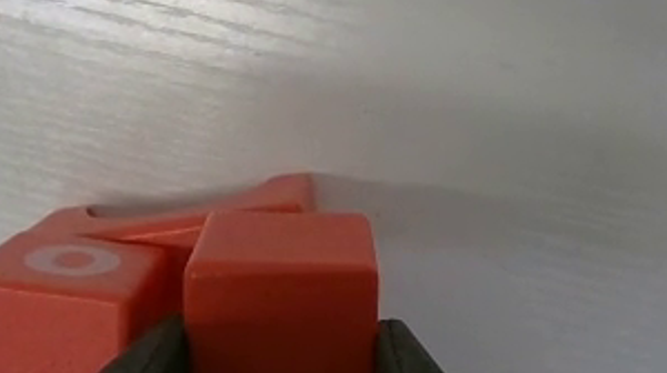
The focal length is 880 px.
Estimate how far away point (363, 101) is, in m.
0.185
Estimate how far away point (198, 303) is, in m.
0.135
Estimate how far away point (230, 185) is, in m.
0.192
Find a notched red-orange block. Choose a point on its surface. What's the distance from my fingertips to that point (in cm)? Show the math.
Where the fingertips would meet: at (281, 341), depth: about 14.9 cm
Notched red-orange block: at (283, 285), depth: about 13.4 cm
Forward = object depth - fingertip depth = 13.4 - 14.9 = -1.5 cm
Right of the fingertips: about 0.1 cm
Down from the fingertips: about -1.0 cm
Straight-line distance = sqrt(forward^2 + right^2 + down^2) = sqrt((-1.5)^2 + 0.1^2 + (-1.0)^2) = 1.8 cm
